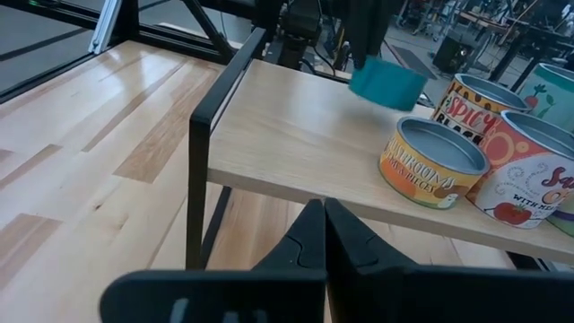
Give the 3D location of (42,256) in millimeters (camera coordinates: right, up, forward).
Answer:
(-220, -83, 255)

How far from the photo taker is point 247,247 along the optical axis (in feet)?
1.029

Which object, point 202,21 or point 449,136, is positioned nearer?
point 449,136

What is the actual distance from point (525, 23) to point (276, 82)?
15.302ft

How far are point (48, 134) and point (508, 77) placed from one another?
15.566 feet

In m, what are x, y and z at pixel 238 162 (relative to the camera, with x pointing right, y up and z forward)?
(-0.033, 0.000, 0.183)

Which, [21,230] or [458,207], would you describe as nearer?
[458,207]

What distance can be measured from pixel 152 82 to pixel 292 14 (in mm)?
306

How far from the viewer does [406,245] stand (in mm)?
370

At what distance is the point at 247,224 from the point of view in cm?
33.7

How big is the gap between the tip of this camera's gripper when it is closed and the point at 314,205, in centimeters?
1.3

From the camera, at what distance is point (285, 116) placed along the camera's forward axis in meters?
0.241

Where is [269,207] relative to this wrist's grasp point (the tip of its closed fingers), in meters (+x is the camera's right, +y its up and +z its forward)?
(-0.037, -0.037, 0.256)

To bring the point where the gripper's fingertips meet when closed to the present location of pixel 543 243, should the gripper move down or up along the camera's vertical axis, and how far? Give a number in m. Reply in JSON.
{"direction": "down", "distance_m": 0.037}

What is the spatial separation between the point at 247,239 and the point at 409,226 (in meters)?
0.187

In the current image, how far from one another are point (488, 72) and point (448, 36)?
0.843 m

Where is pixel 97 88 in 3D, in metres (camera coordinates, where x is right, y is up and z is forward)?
(-0.320, 0.124, 0.475)

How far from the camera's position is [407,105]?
10.17 inches

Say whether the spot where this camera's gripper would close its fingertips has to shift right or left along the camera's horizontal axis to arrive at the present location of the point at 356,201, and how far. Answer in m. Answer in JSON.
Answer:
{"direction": "right", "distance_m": 0.031}

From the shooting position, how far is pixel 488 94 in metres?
0.252

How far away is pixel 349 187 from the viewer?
0.190 m

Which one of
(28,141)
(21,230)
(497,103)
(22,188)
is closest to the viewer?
(497,103)

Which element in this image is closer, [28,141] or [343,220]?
[343,220]

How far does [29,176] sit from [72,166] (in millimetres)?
39

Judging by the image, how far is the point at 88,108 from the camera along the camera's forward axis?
1.414 feet

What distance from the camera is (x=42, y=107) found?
1.335 feet

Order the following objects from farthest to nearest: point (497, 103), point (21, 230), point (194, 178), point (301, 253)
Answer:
point (21, 230)
point (497, 103)
point (194, 178)
point (301, 253)
